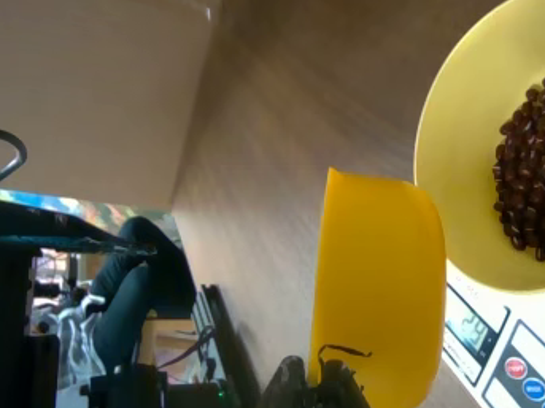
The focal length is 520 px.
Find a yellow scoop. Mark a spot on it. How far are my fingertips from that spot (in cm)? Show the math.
Where the fingertips would meet: at (318, 385), depth ≈ 9.5 cm
Yellow scoop: at (378, 300), depth ≈ 11.3 cm
Forward = object depth - fingertip depth = 11.3 - 9.5 = 1.8 cm
Right of the fingertips ≈ 1.3 cm
Down from the fingertips ≈ -1.2 cm
Total distance = √(forward² + right² + down²) = √(1.8² + 1.3² + (-1.2)²) = 2.5 cm
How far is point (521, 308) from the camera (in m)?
0.263
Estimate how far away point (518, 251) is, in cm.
23.4
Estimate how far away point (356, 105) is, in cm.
46.9
